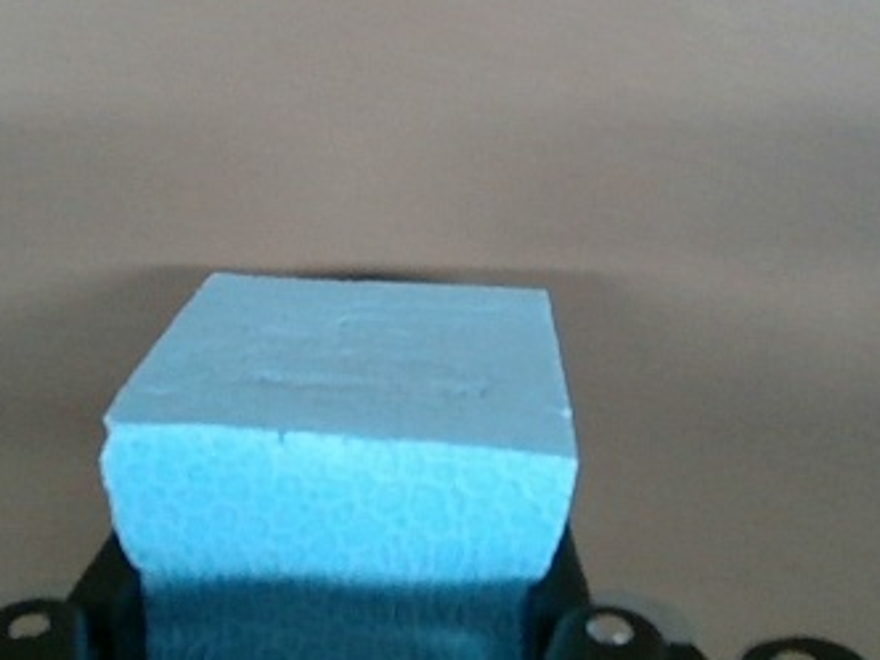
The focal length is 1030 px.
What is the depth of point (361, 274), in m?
0.207
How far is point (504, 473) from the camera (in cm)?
12.3
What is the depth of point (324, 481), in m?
0.123
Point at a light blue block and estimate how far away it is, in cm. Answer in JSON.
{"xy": [337, 465], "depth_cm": 12.3}
